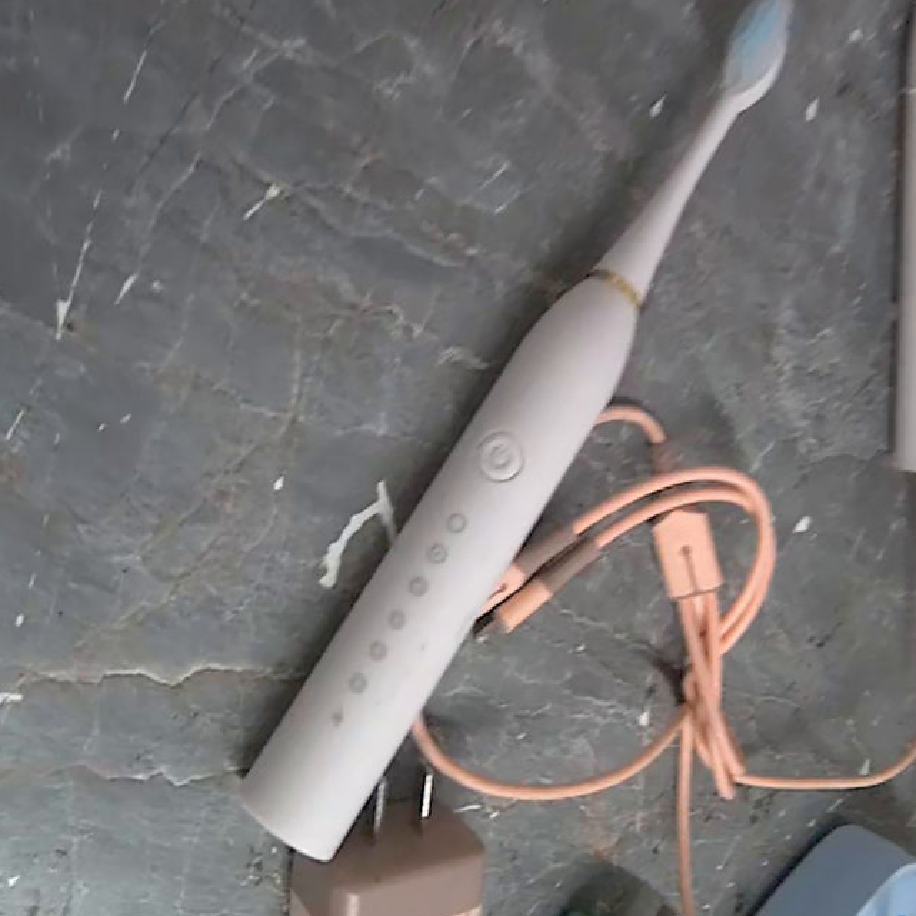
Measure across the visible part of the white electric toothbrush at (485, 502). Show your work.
Real span ≈ 20.8 cm
Edge pixels: (277, 835), (788, 22)
Span in the image = √((788 - 277)² + (835 - 22)²) = 960 px
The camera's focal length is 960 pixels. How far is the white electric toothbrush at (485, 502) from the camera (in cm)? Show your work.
Depth = focal length · real span / span in the image = 960 · 20.8 / 960 = 20.8 cm
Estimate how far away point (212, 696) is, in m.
0.207
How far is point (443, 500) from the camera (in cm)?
20.8
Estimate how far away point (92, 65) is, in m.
0.168
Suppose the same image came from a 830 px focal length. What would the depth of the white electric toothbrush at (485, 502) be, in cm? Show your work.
Depth = focal length · real span / span in the image = 830 · 20.8 / 960 = 18.0 cm
